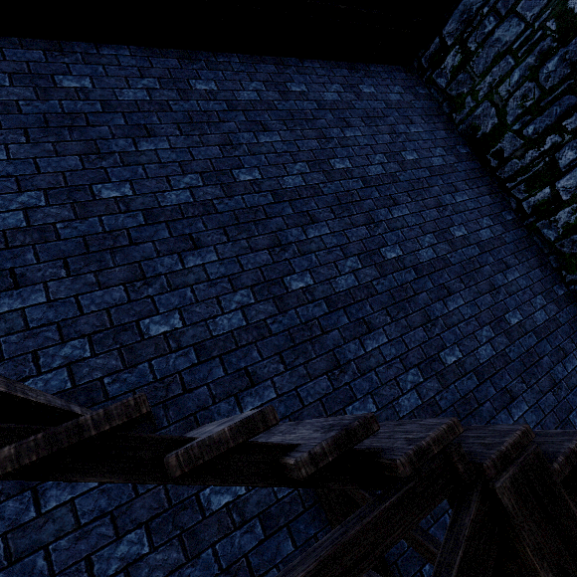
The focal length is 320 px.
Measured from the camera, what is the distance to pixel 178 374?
2.75 m

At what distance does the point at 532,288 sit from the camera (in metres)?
5.04

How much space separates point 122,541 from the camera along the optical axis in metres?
2.19

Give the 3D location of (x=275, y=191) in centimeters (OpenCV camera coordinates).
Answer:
(-17, -120, 399)

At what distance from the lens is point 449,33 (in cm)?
597

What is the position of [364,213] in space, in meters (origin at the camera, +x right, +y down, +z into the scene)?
(1.04, -1.03, 4.40)

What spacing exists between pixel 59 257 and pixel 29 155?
44.9 inches

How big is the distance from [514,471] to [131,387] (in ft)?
8.41

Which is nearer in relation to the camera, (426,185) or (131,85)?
(131,85)

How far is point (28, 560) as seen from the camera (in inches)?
78.5

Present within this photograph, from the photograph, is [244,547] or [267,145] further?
[267,145]

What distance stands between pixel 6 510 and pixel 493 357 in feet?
16.5

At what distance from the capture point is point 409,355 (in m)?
3.69

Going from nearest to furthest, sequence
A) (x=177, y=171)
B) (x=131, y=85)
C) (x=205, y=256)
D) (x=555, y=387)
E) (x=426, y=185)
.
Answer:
1. (x=205, y=256)
2. (x=177, y=171)
3. (x=131, y=85)
4. (x=555, y=387)
5. (x=426, y=185)

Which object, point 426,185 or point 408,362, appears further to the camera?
point 426,185

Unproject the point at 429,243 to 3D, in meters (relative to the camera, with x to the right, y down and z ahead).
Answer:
(2.03, -0.65, 4.62)

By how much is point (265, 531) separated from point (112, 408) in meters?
2.32

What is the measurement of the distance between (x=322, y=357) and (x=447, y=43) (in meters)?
6.50

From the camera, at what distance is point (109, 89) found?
148 inches

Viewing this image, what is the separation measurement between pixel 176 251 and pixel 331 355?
192 centimetres

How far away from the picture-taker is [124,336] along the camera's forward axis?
2.73 meters

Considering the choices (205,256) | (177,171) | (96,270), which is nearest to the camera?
(96,270)

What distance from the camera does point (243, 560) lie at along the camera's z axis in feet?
7.78
